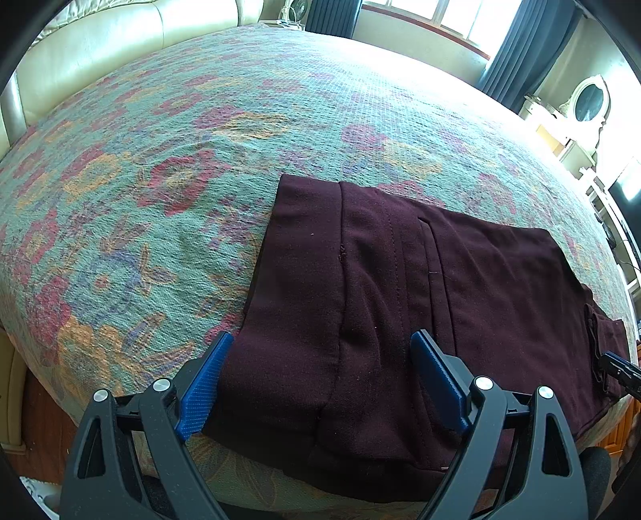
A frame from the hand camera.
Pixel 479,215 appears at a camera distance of 8.6 inches.
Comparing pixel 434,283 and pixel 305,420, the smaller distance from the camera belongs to pixel 305,420.
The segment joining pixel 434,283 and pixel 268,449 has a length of 5.2 inches.
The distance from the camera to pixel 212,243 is 5.8 inches.
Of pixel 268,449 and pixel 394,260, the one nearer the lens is pixel 268,449.
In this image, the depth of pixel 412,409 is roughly 4.0 inches.
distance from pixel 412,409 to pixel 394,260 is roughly 3.3 inches
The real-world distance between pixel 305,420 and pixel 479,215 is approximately 9.8 inches.
